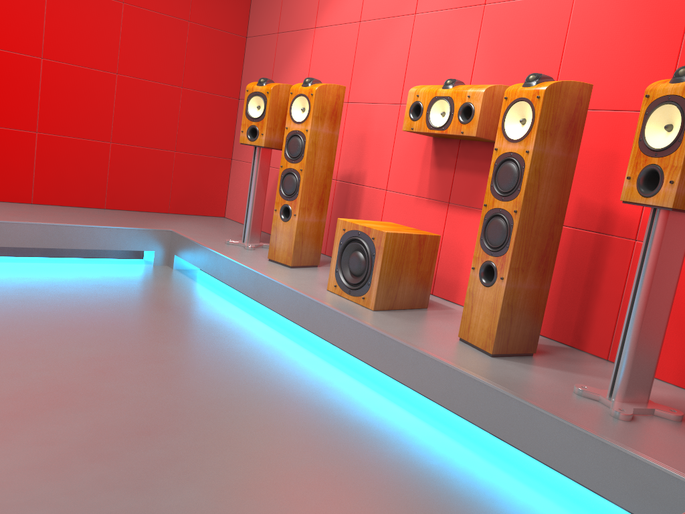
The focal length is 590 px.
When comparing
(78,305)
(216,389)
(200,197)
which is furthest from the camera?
(200,197)

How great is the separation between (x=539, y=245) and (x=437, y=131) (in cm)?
92

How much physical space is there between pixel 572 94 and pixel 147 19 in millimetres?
3410

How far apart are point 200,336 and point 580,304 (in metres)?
1.68

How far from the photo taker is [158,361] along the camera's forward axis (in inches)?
92.3

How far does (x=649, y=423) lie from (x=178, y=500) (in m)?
1.37

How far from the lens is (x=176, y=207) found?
4.84 metres

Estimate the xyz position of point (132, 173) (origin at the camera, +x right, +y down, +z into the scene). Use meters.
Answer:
(-1.62, -0.65, 4.56)

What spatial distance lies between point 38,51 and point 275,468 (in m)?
3.58

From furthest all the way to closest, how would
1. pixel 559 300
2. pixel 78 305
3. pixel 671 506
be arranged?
pixel 78 305 > pixel 559 300 > pixel 671 506

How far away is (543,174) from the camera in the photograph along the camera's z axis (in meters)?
2.14

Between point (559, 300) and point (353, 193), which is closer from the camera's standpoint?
point (559, 300)

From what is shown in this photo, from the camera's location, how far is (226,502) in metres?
1.49

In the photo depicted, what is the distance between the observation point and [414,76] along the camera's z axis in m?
3.34

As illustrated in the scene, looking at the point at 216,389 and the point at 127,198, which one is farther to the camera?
the point at 127,198

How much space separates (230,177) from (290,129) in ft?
6.13

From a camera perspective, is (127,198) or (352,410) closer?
(352,410)

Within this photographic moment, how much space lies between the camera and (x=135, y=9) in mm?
4321

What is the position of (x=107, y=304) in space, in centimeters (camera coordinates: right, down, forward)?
(-118, 24, 297)

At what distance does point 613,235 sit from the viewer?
2414mm

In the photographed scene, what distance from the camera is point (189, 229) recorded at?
13.6 ft

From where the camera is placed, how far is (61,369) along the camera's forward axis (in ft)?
6.97

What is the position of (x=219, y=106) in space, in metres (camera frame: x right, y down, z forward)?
(-1.01, -1.24, 4.87)
